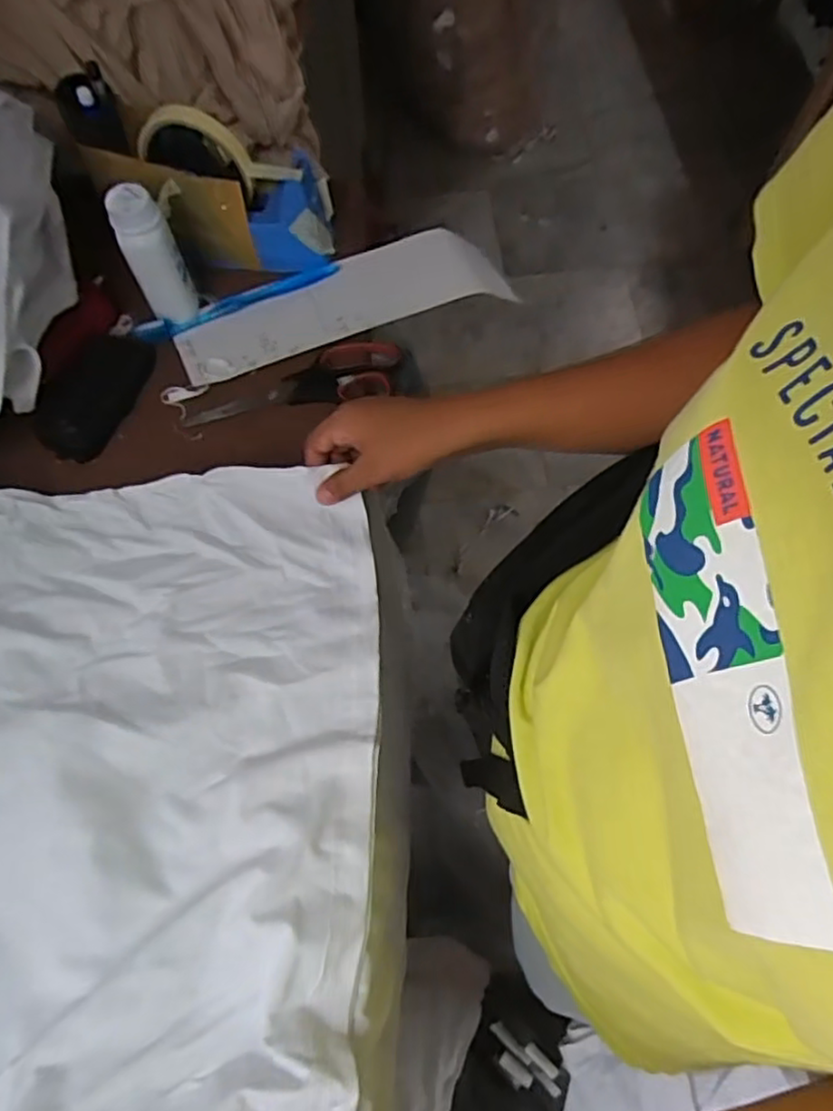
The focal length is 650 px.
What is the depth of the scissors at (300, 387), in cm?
53.6
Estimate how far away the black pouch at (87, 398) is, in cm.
52.2
